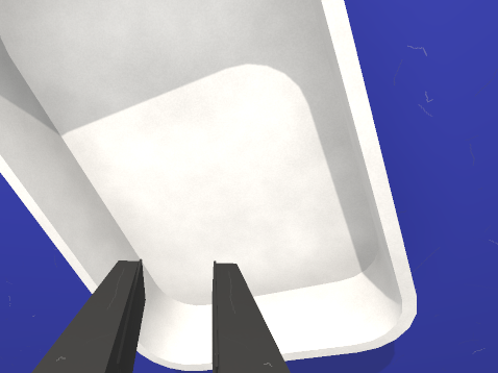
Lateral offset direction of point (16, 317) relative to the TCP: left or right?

Left

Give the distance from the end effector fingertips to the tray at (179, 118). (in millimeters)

Approx. 102 millimeters

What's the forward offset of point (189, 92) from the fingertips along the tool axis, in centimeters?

Approx. 10.1 centimeters

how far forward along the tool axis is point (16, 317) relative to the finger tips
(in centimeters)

Approx. 12.0 centimeters

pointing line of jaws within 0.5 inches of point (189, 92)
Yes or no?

No

